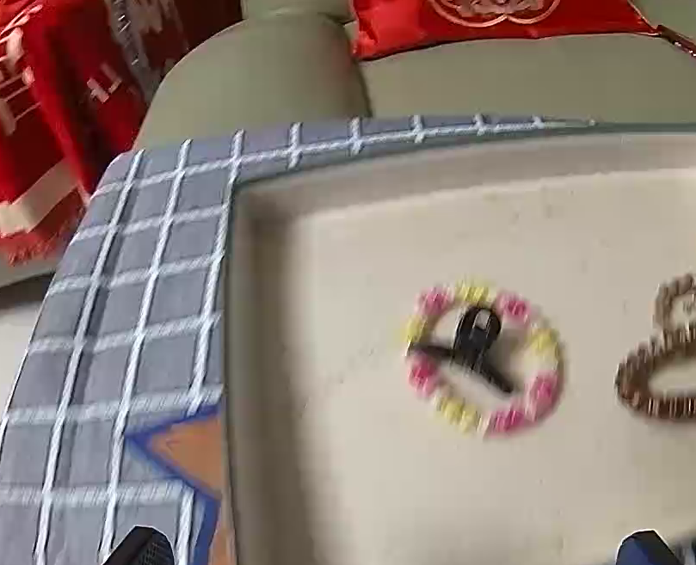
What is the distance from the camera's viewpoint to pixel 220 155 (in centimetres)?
34.7

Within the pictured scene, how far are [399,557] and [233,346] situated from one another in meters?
0.105

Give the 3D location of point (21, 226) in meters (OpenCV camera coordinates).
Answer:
(-0.508, -0.109, 0.716)

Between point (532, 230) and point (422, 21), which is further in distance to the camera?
point (422, 21)

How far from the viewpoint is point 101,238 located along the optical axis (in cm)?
31.3

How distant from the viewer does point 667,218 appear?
0.841 ft

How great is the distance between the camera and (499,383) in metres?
0.200

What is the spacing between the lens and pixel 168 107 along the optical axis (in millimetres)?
515

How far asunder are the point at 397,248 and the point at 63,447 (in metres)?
0.193

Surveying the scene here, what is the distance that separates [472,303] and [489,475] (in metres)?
0.079

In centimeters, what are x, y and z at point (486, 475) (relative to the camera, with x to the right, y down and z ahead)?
(5.1, 7.1, 18.2)

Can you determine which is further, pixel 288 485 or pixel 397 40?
pixel 397 40

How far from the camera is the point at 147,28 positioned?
82.6 cm

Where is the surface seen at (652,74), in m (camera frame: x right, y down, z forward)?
(0.347, -0.265, 0.522)

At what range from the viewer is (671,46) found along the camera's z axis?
56.5 cm

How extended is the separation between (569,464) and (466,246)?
0.390 feet

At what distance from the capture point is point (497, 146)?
0.880ft

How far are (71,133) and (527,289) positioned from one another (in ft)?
2.159

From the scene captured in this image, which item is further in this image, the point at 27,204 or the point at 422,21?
the point at 27,204

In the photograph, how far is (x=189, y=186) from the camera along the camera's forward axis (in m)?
0.333

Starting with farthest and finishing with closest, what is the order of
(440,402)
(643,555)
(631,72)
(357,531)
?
(631,72) → (440,402) → (357,531) → (643,555)

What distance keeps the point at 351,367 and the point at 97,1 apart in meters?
0.719

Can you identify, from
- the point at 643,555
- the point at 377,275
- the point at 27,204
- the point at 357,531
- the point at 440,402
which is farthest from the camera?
the point at 27,204
